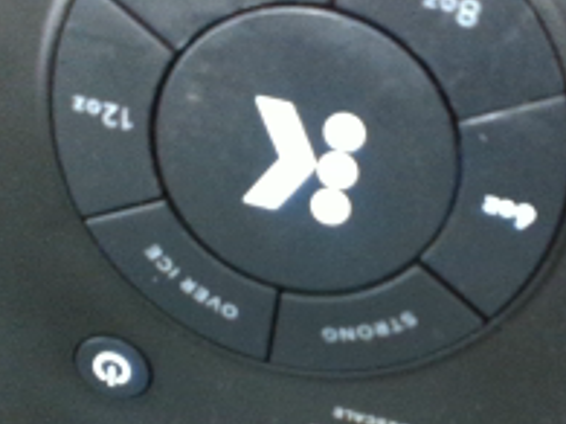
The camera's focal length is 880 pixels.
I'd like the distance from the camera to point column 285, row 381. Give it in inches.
It's 5 in away.
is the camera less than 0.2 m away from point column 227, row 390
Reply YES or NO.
YES.
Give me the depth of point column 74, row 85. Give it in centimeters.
Somewhere near 11 cm.
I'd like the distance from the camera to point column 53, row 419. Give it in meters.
About 0.15 m from the camera.
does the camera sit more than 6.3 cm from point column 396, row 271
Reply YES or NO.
YES.
